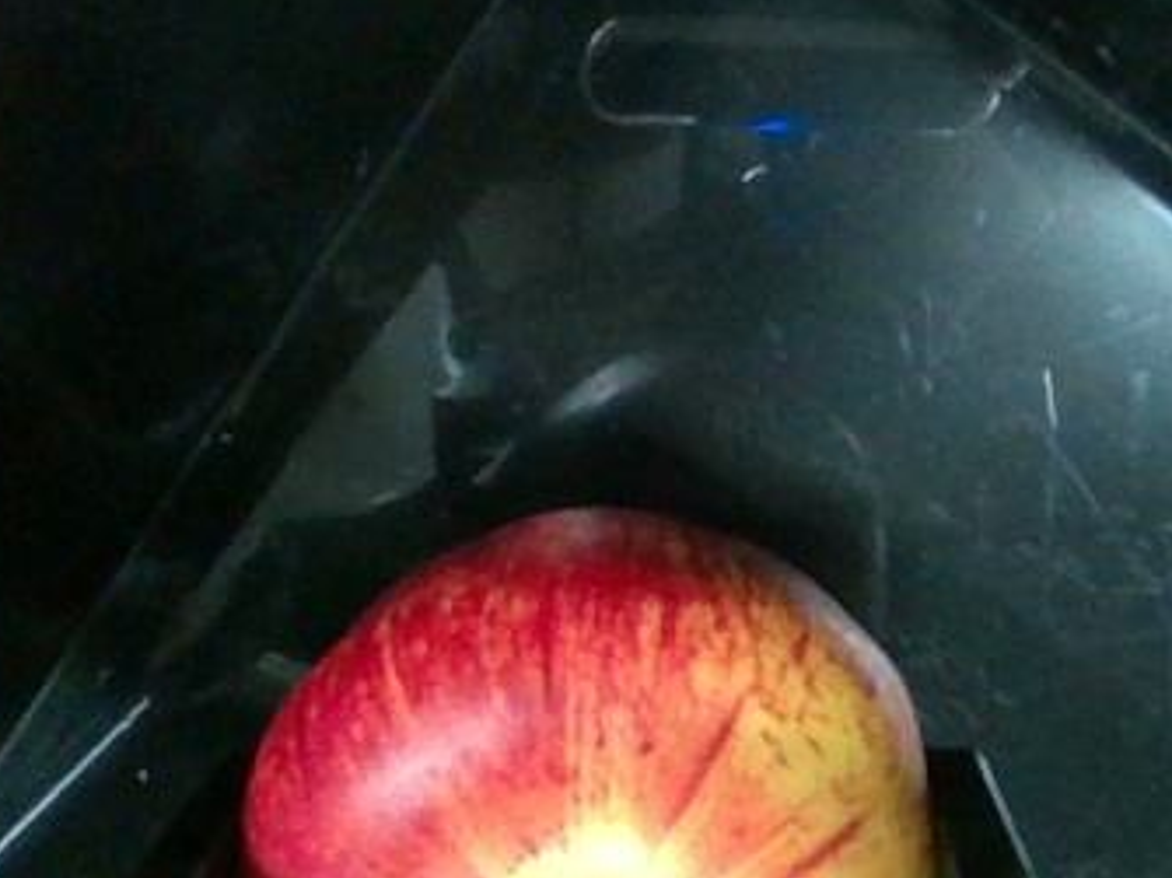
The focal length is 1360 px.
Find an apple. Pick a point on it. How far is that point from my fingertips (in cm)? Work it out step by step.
Where the fingertips would meet: pixel (601, 849), depth ≈ 16.4 cm
Apple: pixel (586, 827), depth ≈ 12.3 cm
Forward = object depth − fingertip depth = 12.3 − 16.4 = -4.1 cm
Right of the fingertips ≈ 0.1 cm
Down from the fingertips ≈ -1.8 cm
Total distance = √(forward² + right² + down²) = √((-4.1)² + 0.1² + (-1.8)²) = 4.5 cm
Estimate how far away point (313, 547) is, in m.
0.193
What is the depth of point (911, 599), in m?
0.187
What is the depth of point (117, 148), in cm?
11.6
